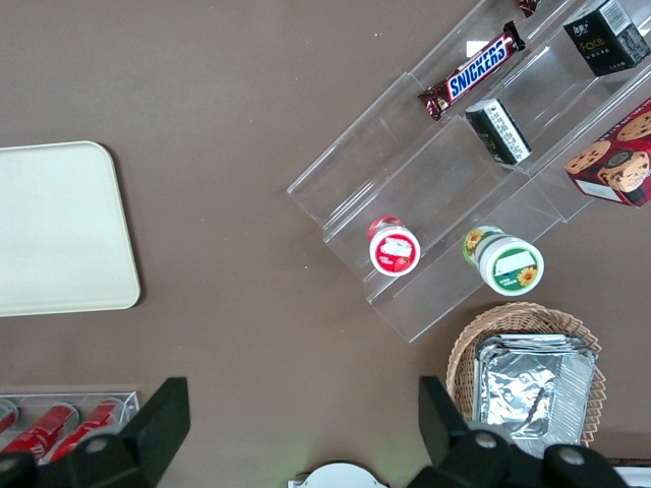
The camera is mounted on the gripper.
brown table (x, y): <244, 112>
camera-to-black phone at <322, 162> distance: Black phone not visible
